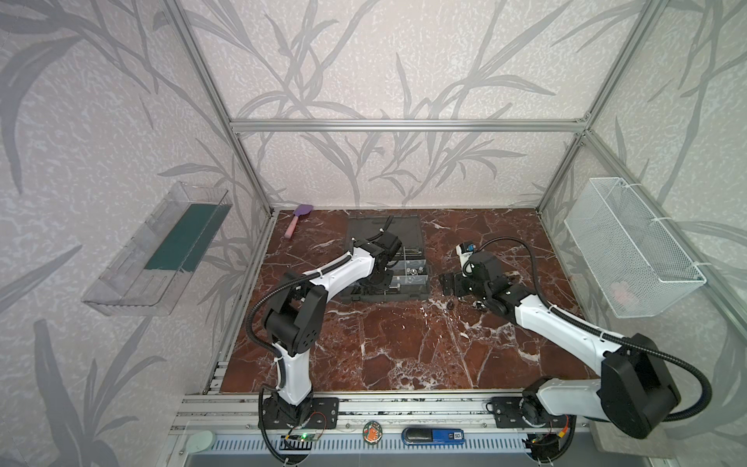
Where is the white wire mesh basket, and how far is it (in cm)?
(647, 279), 62.1 cm
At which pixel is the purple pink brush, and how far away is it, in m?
(303, 208), 1.255 m
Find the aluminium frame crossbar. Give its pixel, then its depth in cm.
(532, 126), 96.4 cm
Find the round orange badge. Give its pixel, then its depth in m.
(373, 431), 0.722 m
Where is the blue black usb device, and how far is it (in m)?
(414, 435), 0.673 m
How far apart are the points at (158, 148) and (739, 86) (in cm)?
127.2
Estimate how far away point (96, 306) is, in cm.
54.0
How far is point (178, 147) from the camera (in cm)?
76.8
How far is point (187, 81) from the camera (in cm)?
79.8
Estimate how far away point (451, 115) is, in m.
0.969
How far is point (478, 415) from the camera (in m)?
0.763
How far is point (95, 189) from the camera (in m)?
0.548
